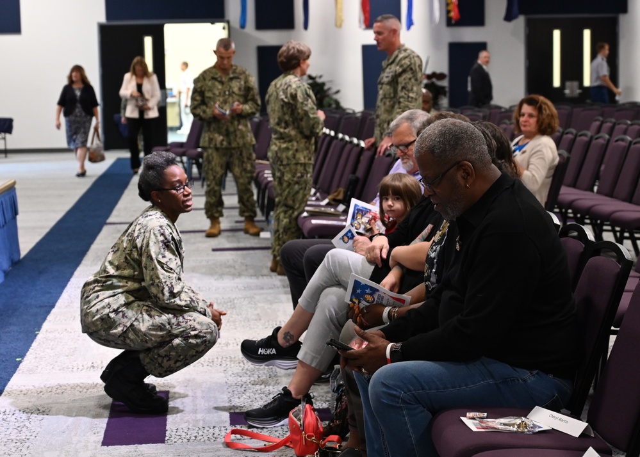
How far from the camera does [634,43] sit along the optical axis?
1766 cm

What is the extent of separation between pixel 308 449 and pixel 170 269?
2.86 ft

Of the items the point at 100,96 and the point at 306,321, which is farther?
the point at 100,96

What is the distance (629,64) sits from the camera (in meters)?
18.0

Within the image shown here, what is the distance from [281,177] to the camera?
5906 mm

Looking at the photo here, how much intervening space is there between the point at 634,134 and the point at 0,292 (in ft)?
19.4

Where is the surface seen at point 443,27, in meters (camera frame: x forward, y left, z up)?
(17.97, -2.70, 4.39)

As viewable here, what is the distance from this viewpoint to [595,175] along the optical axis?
21.6 feet

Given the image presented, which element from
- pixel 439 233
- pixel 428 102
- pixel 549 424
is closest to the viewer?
pixel 549 424

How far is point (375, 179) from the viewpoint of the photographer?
5066 mm

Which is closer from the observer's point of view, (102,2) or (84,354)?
(84,354)

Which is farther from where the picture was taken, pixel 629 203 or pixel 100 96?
pixel 100 96

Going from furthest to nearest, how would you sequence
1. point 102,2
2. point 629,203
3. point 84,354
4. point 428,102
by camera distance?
point 102,2, point 428,102, point 629,203, point 84,354

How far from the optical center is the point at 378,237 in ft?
10.9

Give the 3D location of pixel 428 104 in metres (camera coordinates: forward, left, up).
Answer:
(9.70, -1.28, 1.46)

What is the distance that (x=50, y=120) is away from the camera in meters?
18.3

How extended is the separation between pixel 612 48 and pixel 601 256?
17646 mm

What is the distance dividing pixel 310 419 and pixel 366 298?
51cm

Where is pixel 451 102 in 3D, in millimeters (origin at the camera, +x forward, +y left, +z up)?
(18172, -2897, 2791)

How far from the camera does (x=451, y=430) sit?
199 centimetres

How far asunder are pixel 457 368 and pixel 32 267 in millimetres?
4971

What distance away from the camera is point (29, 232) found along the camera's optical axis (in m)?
8.05

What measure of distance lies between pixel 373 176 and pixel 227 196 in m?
5.82
